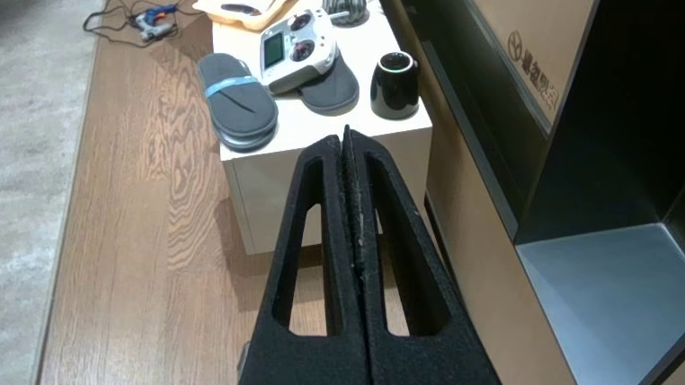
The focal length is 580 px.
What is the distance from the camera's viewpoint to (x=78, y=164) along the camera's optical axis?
5.014 feet

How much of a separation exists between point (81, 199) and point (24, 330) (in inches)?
14.68

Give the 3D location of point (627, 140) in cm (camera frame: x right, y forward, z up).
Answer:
(38.3, 81.3, 7.2)

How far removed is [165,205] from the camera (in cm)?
143.4

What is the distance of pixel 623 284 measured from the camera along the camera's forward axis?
0.852 metres

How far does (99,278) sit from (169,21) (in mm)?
1023

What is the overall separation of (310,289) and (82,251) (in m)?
0.563

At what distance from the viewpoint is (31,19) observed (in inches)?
78.59

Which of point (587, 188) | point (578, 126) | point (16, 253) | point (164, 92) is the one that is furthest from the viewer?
point (164, 92)

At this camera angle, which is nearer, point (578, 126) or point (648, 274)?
point (578, 126)

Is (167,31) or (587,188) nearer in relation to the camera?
(587,188)

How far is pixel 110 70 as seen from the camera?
1796mm

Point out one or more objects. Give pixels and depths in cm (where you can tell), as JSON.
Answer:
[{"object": "floor", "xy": [150, 229], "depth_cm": 138.9}, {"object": "bench", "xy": [272, 191]}]

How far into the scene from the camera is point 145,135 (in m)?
1.596

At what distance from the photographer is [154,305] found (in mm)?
1254

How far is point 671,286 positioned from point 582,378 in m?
0.207

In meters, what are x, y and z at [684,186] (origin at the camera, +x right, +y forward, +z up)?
(0.524, 0.935, 0.011)

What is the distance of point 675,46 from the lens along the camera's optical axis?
0.718m
